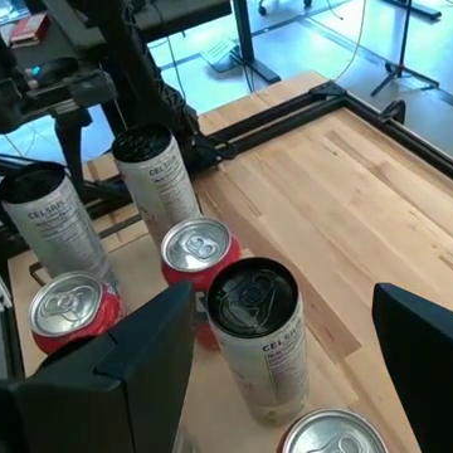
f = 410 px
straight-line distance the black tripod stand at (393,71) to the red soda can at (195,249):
107 inches
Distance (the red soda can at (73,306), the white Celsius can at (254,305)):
6 inches
